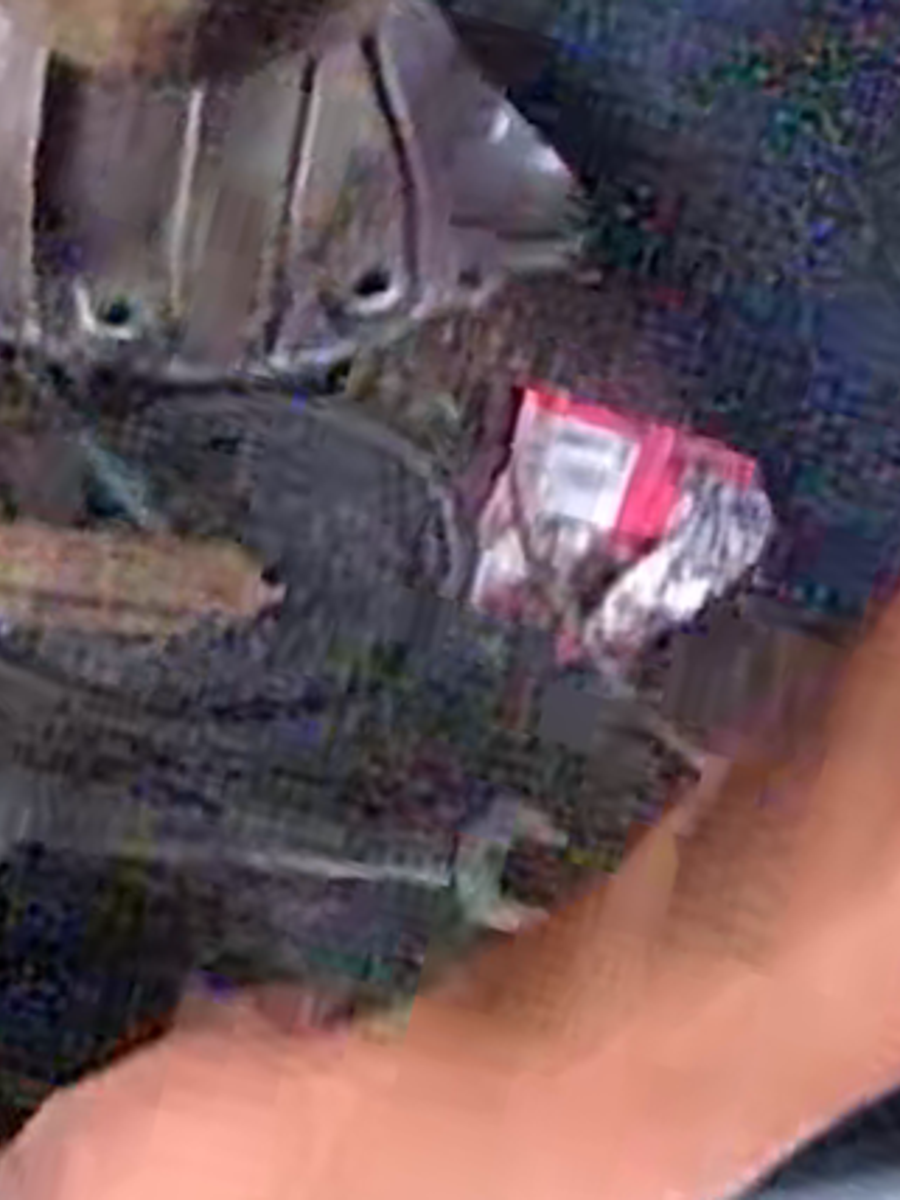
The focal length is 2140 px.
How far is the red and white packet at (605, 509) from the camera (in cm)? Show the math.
Edges: (492, 480), (757, 562)
Real size ≈ 10.6 cm
Size in pixels = √((757 - 492)² + (562 - 480)²) = 277 px
Depth = focal length × real size / size in pixels = 2140 × 10.6 / 277 = 81.9 cm
